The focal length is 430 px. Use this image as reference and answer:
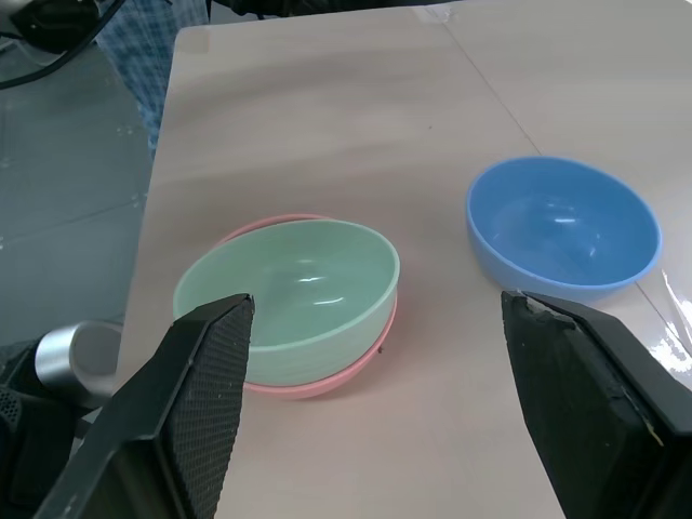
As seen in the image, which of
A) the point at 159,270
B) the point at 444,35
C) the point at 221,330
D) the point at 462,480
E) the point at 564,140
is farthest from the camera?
the point at 444,35

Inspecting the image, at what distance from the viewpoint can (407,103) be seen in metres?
0.489

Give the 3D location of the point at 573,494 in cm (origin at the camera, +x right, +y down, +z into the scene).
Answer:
(3.9, 3.9, 7.0)

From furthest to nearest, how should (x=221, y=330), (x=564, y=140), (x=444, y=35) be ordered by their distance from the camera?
(x=444, y=35) → (x=564, y=140) → (x=221, y=330)

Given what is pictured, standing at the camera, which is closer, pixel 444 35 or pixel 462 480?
pixel 462 480

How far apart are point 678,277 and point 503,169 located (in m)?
0.162

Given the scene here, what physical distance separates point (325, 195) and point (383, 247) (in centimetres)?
13.6

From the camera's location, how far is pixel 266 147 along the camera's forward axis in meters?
0.445

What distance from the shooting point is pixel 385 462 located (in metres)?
0.252

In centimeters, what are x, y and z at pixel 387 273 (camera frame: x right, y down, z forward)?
(3.1, 0.8, 27.3)

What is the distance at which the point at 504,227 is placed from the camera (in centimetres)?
34.2

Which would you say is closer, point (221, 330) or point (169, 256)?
point (221, 330)

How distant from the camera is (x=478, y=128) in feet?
1.494

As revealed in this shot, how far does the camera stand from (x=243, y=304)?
0.095 meters

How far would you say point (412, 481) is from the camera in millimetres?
245

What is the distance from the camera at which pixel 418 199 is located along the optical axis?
0.388 m

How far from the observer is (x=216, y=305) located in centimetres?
9.1

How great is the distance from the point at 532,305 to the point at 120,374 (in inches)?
11.42

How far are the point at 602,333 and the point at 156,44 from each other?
963 mm

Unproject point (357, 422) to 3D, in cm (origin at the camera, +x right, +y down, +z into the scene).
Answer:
(1.1, 10.2, 26.6)

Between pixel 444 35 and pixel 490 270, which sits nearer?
pixel 490 270

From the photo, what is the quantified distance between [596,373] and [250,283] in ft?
0.848

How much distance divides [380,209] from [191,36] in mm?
452
